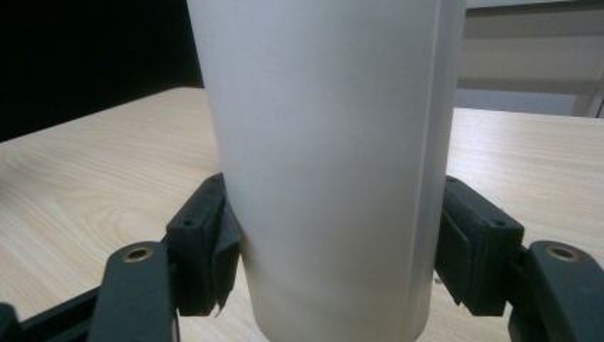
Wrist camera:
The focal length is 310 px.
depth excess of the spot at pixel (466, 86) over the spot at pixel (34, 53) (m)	0.436
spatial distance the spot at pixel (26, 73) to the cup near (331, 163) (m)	1.344
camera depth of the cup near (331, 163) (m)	0.053
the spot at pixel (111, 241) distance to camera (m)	0.224
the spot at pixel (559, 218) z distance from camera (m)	0.196
